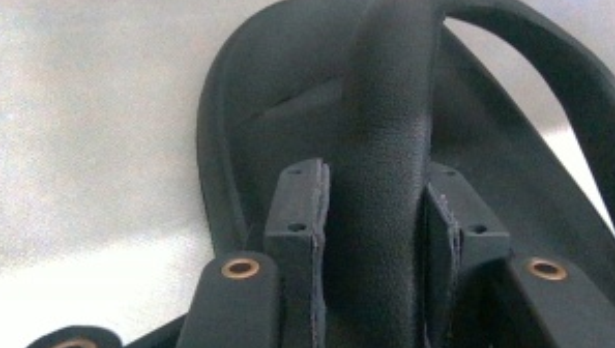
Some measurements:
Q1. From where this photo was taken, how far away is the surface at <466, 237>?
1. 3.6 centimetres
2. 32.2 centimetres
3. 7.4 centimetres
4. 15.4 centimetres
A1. 3

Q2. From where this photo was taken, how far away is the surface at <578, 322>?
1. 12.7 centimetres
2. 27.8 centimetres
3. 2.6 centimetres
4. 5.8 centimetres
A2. 4

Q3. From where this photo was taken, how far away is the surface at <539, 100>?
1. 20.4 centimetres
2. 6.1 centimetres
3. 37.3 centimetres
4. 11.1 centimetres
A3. 1

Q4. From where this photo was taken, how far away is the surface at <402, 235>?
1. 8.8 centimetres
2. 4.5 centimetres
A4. 1

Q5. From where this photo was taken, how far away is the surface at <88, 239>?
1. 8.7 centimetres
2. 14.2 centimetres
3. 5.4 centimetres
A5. 2

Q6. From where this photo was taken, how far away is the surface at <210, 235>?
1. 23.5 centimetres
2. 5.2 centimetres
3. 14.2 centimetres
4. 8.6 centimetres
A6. 3

